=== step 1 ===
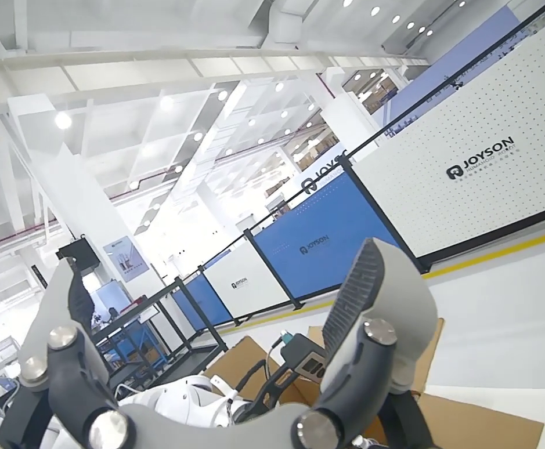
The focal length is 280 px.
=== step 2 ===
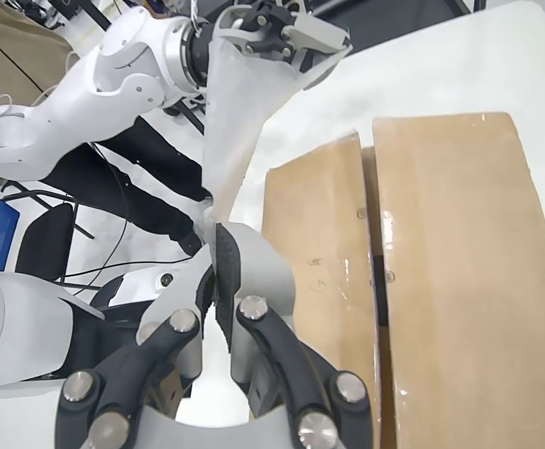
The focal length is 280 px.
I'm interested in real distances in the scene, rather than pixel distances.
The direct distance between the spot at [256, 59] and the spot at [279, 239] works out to 0.6 ft.
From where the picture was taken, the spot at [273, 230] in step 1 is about 10.9 ft away.
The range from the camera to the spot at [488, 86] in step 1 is 6.1 ft.
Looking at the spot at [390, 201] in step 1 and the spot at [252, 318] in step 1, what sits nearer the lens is the spot at [390, 201] in step 1.
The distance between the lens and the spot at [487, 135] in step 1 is 6.4 ft.
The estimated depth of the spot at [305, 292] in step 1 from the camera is 11.2 ft.
